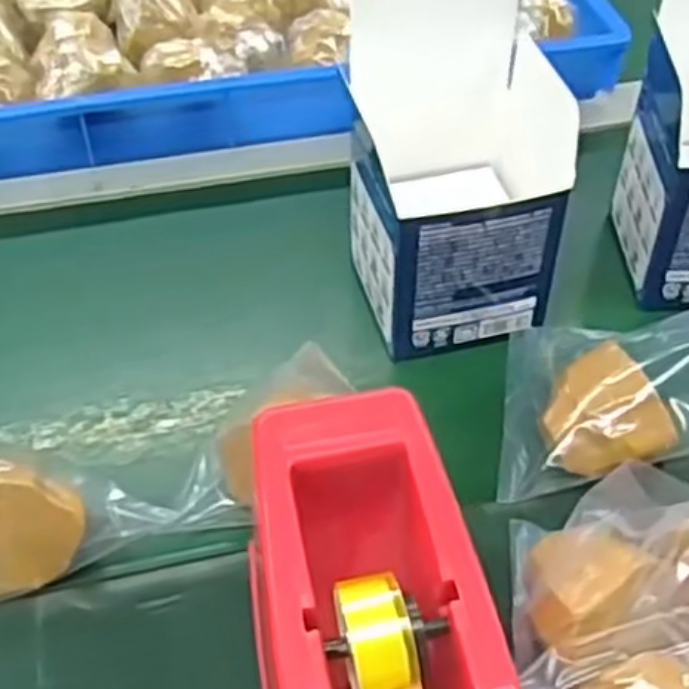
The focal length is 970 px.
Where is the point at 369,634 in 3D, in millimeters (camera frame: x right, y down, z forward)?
(8, 84, 279)

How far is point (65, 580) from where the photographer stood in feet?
1.320

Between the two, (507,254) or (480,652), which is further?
(507,254)

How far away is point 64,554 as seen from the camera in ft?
1.254

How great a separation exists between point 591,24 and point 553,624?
0.403 meters

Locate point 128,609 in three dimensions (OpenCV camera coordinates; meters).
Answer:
(-0.085, 0.104, 0.382)

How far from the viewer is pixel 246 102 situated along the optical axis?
0.565 m

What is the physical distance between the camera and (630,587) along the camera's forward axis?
1.090ft

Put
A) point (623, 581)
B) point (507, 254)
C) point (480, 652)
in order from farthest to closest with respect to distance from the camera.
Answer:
1. point (507, 254)
2. point (623, 581)
3. point (480, 652)

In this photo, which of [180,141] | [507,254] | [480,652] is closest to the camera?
[480,652]

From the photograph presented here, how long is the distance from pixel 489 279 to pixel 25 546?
22.9 centimetres

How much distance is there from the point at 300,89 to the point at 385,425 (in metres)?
0.297

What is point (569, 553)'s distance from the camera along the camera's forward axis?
1.155 feet

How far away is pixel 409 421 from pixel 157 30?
1.192 feet

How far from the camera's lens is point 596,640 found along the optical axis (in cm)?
32.4

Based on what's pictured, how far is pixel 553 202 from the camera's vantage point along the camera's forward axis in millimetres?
427

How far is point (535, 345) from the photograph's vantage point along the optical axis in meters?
0.459

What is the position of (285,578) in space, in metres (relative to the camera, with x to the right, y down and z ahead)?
(-0.018, 0.073, 0.299)

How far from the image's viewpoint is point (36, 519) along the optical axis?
0.370m

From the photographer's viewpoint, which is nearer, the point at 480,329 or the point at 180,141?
the point at 480,329

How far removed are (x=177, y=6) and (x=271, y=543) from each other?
15.96 inches

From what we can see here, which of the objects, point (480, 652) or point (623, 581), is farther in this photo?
point (623, 581)

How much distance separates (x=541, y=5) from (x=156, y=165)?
9.80 inches
